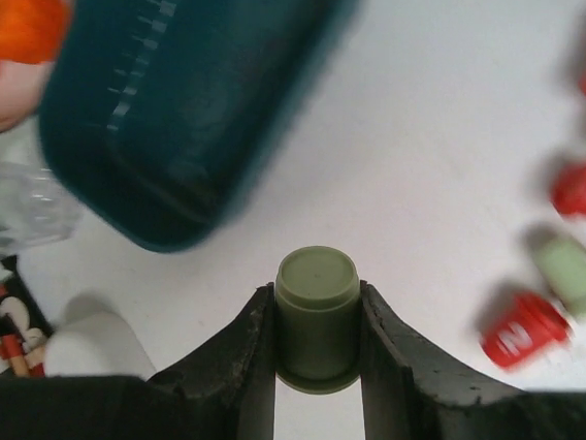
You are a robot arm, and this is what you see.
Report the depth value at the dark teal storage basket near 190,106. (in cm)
31.7

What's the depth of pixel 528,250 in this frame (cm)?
25.3

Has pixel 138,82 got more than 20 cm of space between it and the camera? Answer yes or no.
Yes

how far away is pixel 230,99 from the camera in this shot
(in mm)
307

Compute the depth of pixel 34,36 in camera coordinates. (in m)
0.312

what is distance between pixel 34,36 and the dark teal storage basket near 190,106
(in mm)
130

